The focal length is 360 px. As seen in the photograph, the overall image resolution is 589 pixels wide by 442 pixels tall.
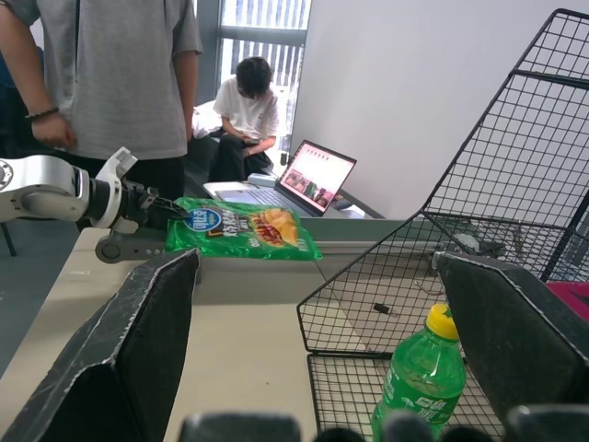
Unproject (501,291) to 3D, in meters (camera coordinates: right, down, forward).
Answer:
(0.044, 0.014, 0.074)

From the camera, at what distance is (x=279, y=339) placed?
453 millimetres

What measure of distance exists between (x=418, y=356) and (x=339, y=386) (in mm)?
139

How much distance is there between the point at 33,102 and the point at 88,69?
6.25 inches

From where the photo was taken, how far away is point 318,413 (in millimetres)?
362

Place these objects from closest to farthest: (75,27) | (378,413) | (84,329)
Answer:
1. (84,329)
2. (378,413)
3. (75,27)

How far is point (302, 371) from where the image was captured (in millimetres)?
410

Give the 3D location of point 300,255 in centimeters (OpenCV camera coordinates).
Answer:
(1.6, 4.6, 50.5)

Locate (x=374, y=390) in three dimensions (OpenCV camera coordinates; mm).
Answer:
(94, 185, 399)

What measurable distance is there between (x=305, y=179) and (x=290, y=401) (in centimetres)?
105.9

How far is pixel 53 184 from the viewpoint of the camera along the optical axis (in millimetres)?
371

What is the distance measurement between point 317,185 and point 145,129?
0.602 metres

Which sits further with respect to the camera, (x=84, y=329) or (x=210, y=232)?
(x=210, y=232)

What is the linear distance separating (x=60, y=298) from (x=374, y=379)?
396mm

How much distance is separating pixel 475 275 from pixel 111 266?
1.815ft

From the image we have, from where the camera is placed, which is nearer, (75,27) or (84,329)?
(84,329)

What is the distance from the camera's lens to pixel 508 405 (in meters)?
0.072

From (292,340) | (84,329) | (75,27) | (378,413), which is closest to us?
(84,329)

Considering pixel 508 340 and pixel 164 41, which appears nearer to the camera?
pixel 508 340

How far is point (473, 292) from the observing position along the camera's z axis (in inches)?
3.30

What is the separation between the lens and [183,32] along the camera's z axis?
0.958 metres

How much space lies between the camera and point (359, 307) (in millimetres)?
535

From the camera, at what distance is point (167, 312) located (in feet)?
0.248
